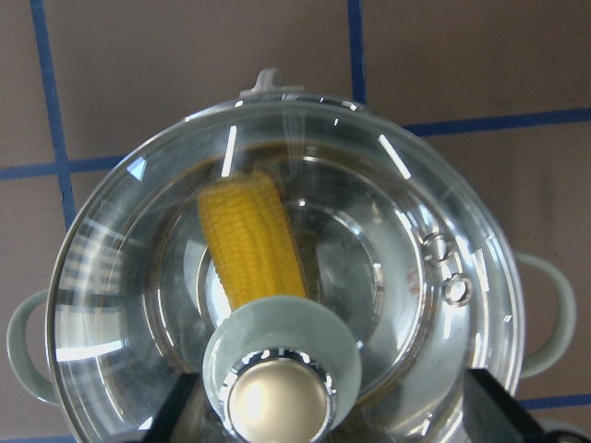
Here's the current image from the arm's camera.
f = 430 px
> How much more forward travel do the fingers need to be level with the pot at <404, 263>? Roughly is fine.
11 cm.
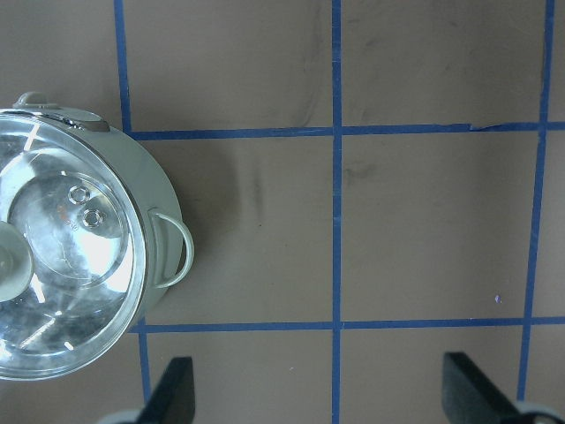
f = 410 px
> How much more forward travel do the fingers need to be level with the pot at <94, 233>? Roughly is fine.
28 cm.
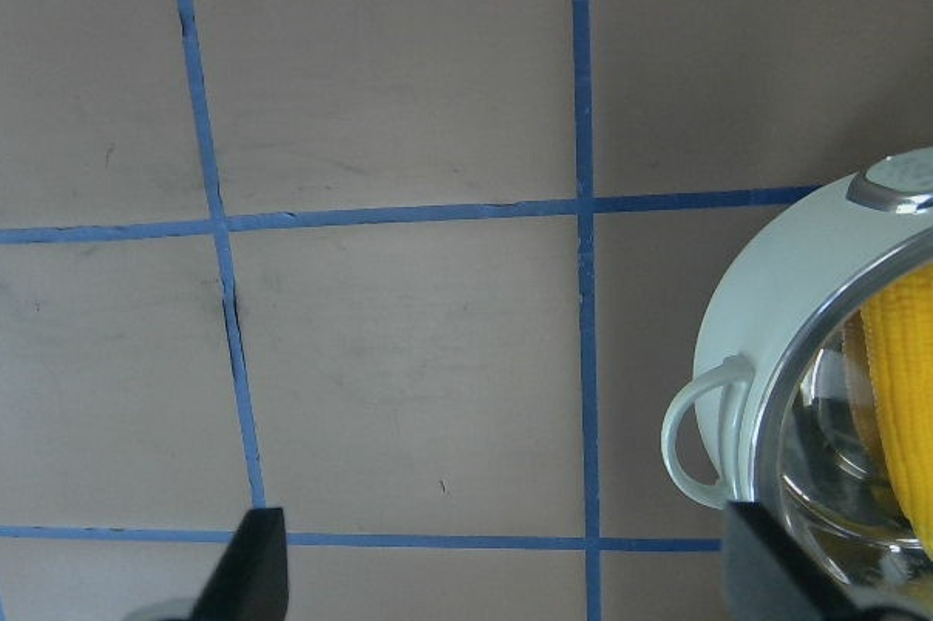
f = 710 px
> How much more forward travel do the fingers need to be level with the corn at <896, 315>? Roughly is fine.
19 cm.
